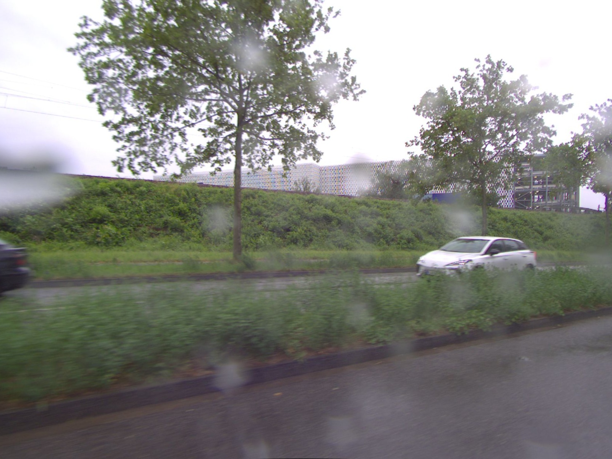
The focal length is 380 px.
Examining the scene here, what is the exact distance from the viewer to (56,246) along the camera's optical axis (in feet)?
25.5

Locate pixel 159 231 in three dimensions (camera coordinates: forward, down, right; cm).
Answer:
(2553, 12, -993)

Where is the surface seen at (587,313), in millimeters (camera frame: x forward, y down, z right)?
(7206, 1552, 5381)

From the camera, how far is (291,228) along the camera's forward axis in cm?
3072

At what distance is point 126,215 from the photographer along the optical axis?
84.8 feet

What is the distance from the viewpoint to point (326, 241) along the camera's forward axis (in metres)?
30.6

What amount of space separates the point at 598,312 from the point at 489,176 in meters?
17.6

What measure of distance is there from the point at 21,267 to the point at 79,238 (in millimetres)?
16305

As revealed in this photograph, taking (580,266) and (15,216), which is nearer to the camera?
(580,266)

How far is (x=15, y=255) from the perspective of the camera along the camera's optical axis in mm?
7274

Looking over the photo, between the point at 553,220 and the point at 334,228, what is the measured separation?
39.9 meters

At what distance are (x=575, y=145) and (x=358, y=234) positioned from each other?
17494mm

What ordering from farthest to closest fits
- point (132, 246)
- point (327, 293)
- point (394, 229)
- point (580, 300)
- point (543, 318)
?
1. point (394, 229)
2. point (132, 246)
3. point (580, 300)
4. point (543, 318)
5. point (327, 293)

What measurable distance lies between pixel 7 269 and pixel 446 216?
1679 inches

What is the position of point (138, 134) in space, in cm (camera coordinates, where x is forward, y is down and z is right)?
(1354, -330, -601)

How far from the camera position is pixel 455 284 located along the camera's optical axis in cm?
578

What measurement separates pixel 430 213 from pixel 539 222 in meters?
19.0

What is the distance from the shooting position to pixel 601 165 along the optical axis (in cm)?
2696

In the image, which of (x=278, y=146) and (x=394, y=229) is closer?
(x=278, y=146)

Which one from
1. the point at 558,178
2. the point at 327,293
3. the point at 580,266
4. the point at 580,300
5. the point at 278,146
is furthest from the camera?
the point at 558,178

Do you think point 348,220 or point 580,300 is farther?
point 348,220

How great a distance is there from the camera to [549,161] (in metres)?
28.8

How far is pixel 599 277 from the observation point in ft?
26.4
